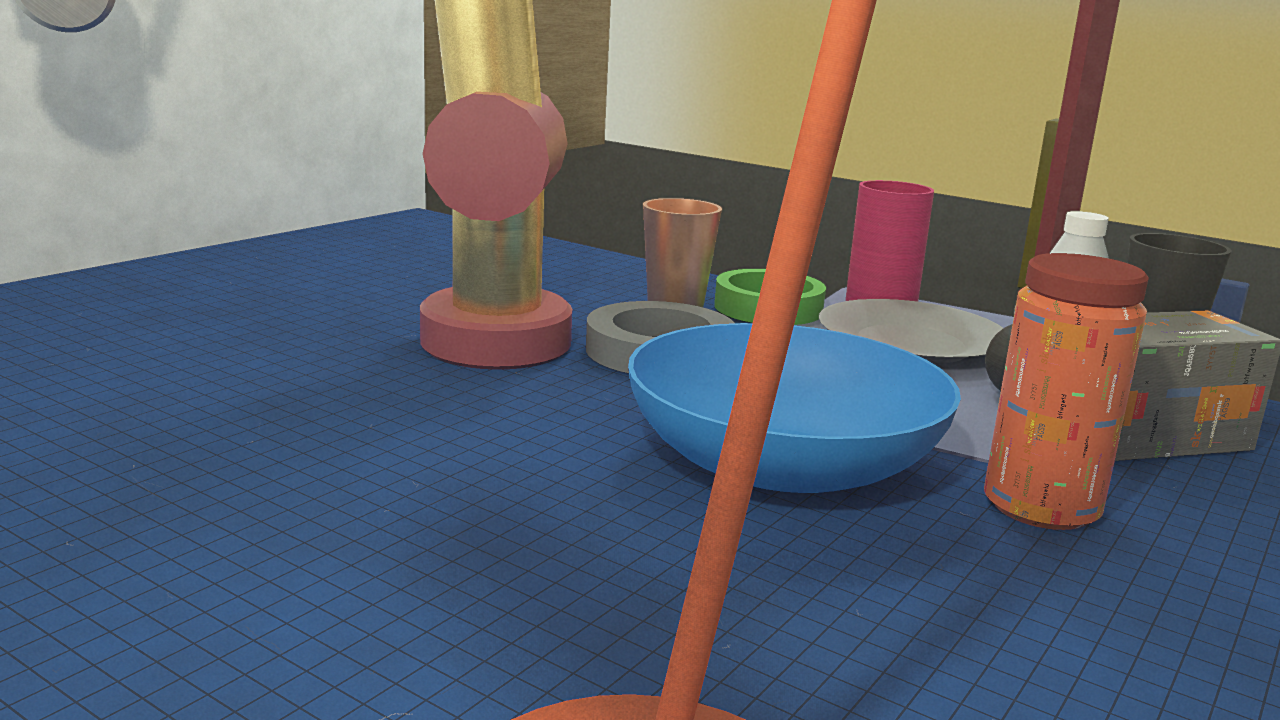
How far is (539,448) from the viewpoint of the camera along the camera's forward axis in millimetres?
682

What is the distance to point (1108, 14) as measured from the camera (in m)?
2.56

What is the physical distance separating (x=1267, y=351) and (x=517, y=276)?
50.8 cm

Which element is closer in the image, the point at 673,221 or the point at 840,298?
the point at 673,221

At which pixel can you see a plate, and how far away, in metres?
(914, 327), 0.949 metres

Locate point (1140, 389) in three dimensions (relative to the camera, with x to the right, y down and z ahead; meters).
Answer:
(0.314, 0.019, 0.693)

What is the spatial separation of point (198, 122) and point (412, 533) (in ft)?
2.15

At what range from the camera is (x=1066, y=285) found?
0.57m

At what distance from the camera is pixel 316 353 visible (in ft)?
2.70

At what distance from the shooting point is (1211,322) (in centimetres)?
74.2

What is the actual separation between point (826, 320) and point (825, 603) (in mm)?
416

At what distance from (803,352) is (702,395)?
0.08 meters

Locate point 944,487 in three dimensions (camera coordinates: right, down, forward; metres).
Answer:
(0.182, 0.076, 0.662)

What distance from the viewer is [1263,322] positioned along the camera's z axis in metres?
3.52

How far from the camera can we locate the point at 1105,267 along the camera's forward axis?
1.948 ft

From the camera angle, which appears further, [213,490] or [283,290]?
[283,290]

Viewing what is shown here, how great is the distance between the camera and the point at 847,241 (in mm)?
4289

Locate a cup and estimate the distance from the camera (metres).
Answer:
(679, 248), 0.916 metres
